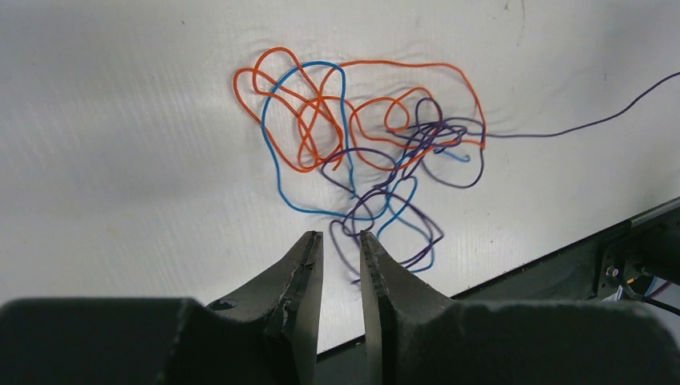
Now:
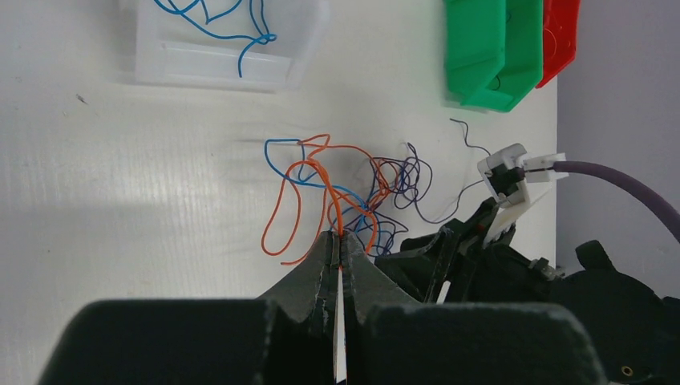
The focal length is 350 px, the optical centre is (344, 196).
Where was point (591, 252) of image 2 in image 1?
moved
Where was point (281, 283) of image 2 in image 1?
on the gripper
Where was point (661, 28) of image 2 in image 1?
out of view
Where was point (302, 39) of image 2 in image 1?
out of view
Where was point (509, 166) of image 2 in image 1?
moved
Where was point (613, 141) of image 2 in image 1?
out of view
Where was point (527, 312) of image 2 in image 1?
on the gripper
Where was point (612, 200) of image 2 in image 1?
out of view
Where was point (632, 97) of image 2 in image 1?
out of view
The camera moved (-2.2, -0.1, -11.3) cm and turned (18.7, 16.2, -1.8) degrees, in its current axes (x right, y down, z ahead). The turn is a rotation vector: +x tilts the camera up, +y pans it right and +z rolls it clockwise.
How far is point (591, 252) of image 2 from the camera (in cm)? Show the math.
Match in image 1: it moved, so can't triangulate
Estimated depth ~ 19.8 cm
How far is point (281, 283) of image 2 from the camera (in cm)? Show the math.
Match in image 1: it moves with the camera, so can't triangulate
Estimated depth ~ 8.9 cm
